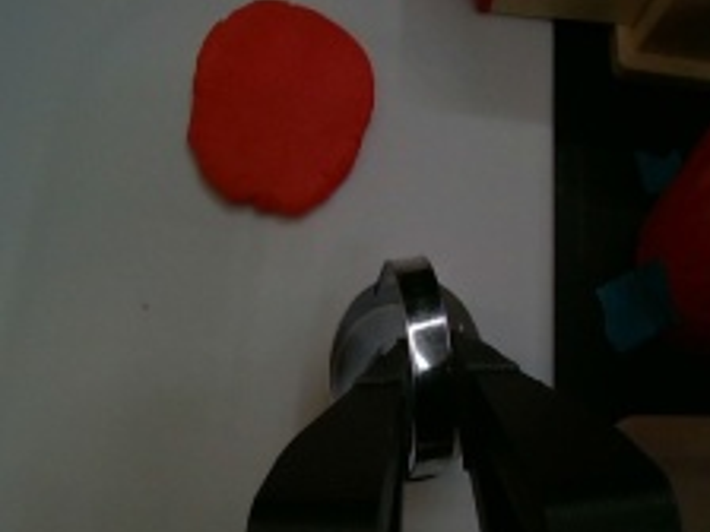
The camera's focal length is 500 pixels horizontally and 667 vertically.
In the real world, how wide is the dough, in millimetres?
77 millimeters

